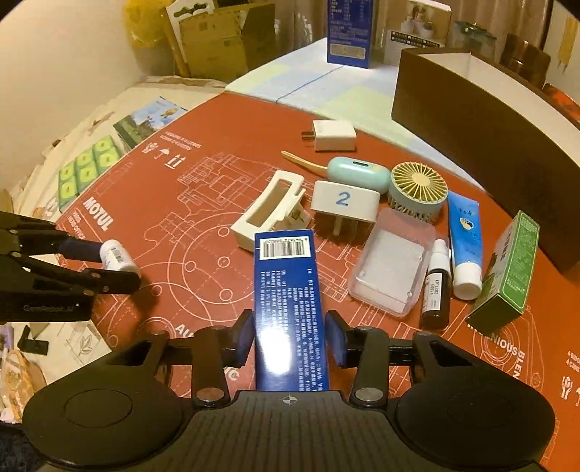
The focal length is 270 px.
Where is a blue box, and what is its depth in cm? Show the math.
Location: (290, 349)
Edge pixels: (254, 312), (321, 309)
Apparent span = sqrt((321 - 254)**2 + (312 - 309)**2) = 67 px
True span ~ 3.3 cm
Depth = focal length * true span / apparent span = 270 * 3.3 / 67 = 13.3 cm
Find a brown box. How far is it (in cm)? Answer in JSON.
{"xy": [230, 41], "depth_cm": 89.7}
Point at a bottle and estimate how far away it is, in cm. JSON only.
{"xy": [438, 281], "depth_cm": 19.8}
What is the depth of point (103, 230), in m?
0.273
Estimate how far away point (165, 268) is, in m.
0.242
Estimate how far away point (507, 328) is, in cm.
18.9
